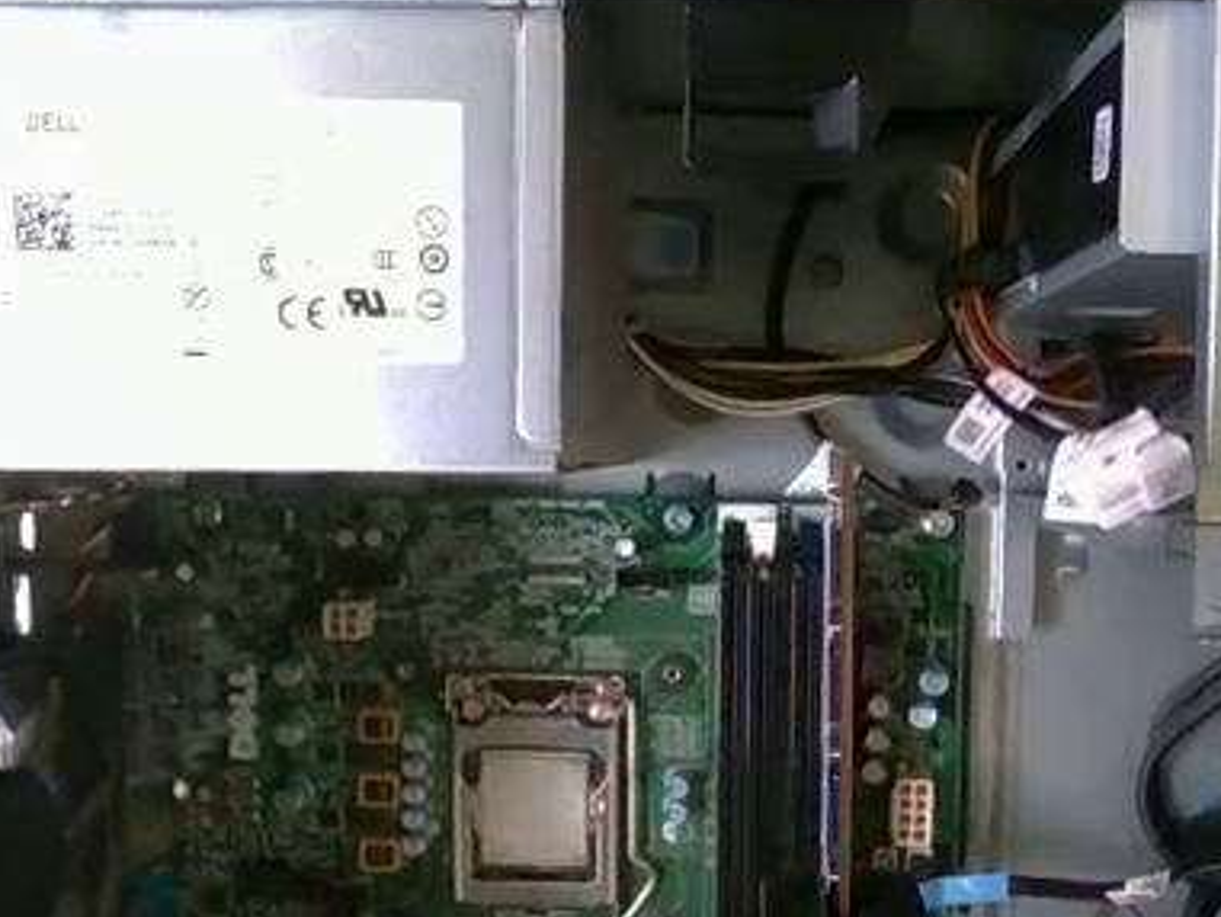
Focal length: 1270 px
The processor socket at <539, 742> is approximately 0.047 metres in width.
Seen from the camera, the processor socket at <539, 742> lies at a depth of 0.354 metres.
